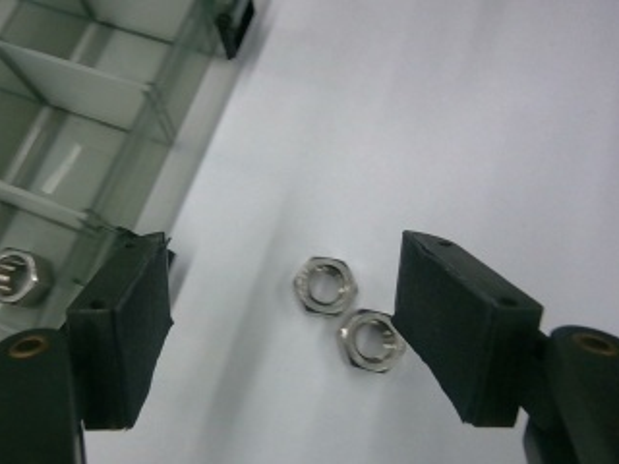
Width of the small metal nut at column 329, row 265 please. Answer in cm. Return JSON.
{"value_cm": 2.3}

